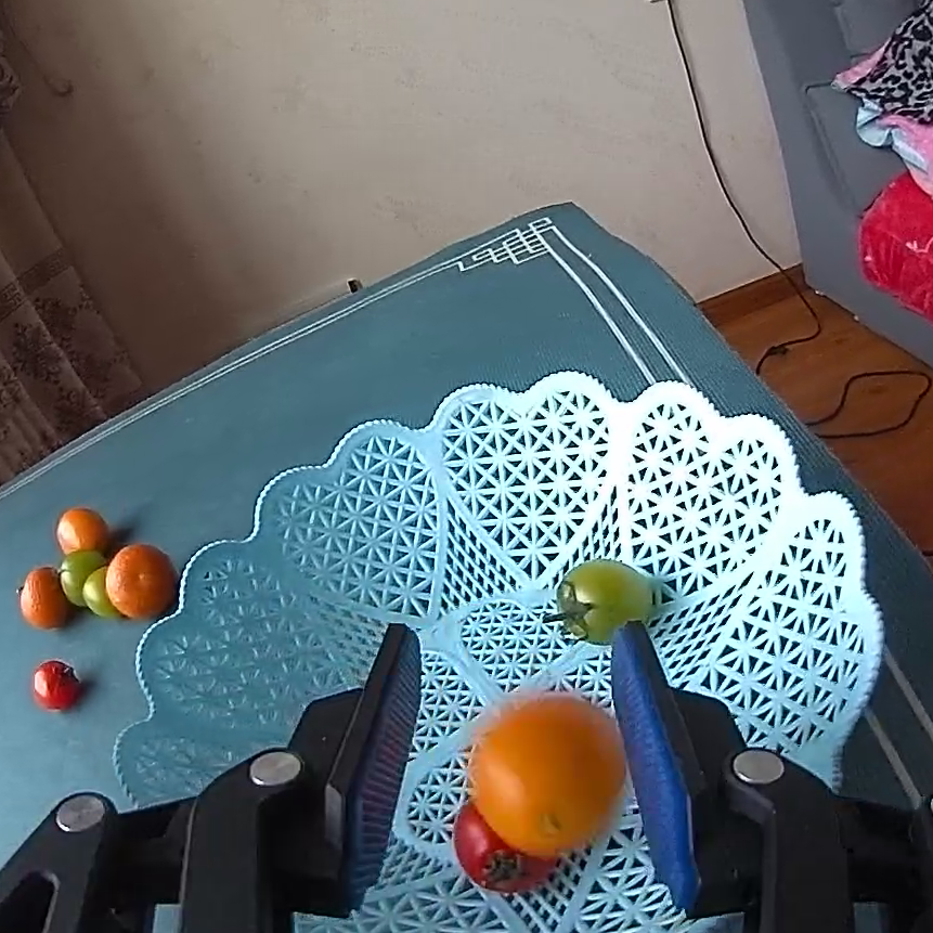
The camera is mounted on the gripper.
Which one is closer to the lens, the green tomato seen at x=601, y=596 or the red tomato seen at x=493, y=852, in this image?

The red tomato

how wide would u say the green tomato seen at x=601, y=596 is
A rough figure will do.

31 mm

Of the pale blue basket and the orange, which lies nearer to the camera?

The orange

Based on this photo, what's the distance between the orange seen at x=546, y=773 and the red tomato seen at x=493, y=852? A rough figure will do.

34 mm

How far from the pale blue basket seen at x=737, y=515 is the green tomato seen at x=601, y=596? A rough figure will do.

49 mm

